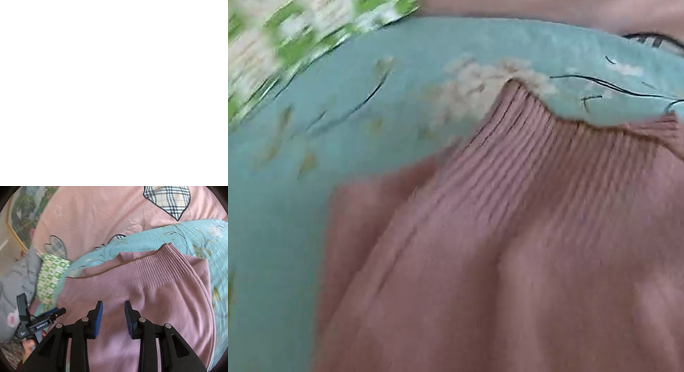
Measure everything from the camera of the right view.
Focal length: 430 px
Which is further off, the mauve pink knit sweater at x=628, y=317 or the ribbed high collar at x=586, y=148? -> The ribbed high collar
Who's closer to the camera, the spot at pixel x=396, y=66 or the spot at pixel x=599, y=197? -> The spot at pixel x=599, y=197
In this photo, does the spot at pixel x=681, y=140 lie less than 49 cm from the point the shot was taken from? -> Yep
